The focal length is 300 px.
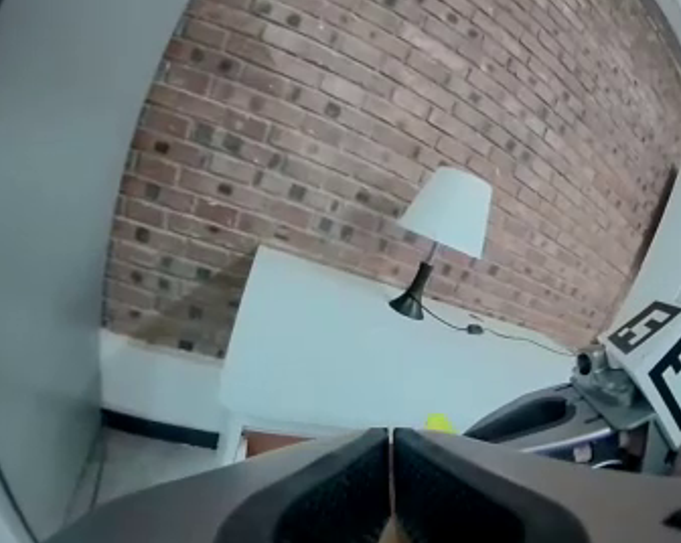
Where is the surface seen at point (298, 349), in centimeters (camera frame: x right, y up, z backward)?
(-6.1, -11.2, -43.7)

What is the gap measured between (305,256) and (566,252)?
3.542 ft

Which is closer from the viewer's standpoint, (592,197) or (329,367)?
(329,367)

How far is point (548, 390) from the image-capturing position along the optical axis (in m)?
0.21

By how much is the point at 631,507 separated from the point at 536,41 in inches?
49.87

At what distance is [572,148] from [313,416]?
1.27 metres

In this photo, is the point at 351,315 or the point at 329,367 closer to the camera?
the point at 329,367

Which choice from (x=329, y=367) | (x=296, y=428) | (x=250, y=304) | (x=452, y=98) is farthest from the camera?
(x=452, y=98)

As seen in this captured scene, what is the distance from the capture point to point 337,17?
67.8 cm

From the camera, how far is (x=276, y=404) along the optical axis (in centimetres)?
31.4

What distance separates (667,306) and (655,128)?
1.76 m

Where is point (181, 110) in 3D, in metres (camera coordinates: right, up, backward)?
(-0.405, 0.399, -0.690)

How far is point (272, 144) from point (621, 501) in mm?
852

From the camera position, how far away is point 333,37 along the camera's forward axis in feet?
2.29

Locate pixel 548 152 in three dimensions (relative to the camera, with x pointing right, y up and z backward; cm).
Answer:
(74.4, 44.4, -92.3)

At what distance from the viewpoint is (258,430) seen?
15.39 inches

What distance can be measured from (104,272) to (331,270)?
0.62 metres

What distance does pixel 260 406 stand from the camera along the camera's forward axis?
0.988ft

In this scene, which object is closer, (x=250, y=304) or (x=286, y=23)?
(x=250, y=304)

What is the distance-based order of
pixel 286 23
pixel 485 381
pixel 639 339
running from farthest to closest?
pixel 286 23 → pixel 485 381 → pixel 639 339

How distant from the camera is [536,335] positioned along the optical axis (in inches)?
43.03

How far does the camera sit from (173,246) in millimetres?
798

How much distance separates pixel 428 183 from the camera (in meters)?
0.69
